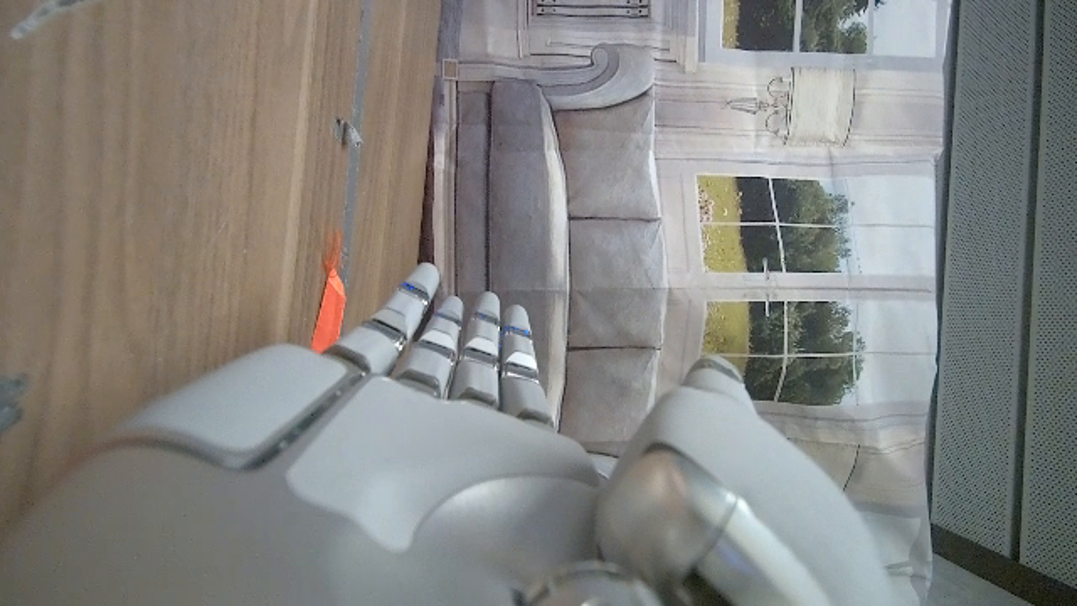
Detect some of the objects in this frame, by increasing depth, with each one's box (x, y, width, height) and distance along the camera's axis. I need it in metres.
1. orange plastic strip: [311, 231, 36, 123]; 0.287 m
2. small metal clip: [335, 118, 28, 30]; 0.289 m
3. printed fabric backdrop: [443, 0, 508, 604]; 0.603 m

